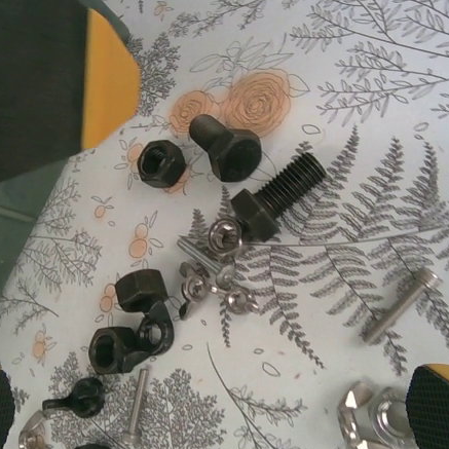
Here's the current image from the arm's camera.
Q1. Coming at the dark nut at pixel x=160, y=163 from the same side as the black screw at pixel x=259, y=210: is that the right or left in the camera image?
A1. right

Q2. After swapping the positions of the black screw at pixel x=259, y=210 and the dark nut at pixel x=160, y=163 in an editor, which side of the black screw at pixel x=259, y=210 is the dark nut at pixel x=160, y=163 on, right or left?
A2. right

